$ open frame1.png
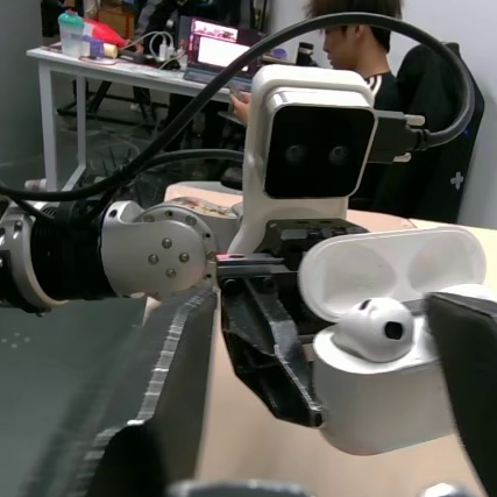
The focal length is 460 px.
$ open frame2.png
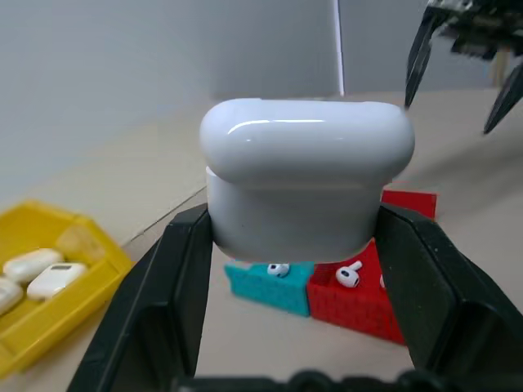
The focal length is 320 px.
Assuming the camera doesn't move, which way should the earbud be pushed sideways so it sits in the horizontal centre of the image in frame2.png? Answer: left
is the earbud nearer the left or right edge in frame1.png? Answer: right
